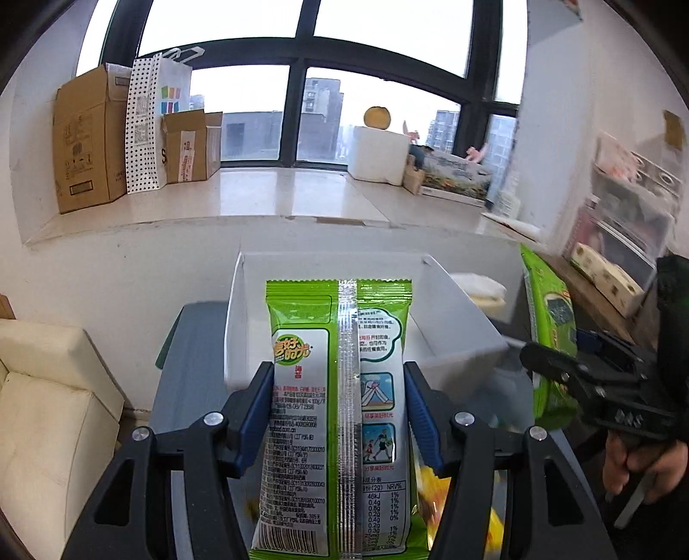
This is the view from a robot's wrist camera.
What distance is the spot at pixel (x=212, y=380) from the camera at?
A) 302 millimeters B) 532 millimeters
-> A)
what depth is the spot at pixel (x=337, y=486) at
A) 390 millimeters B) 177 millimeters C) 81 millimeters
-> C)
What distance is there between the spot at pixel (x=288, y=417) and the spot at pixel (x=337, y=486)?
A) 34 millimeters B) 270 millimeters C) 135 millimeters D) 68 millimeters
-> A)
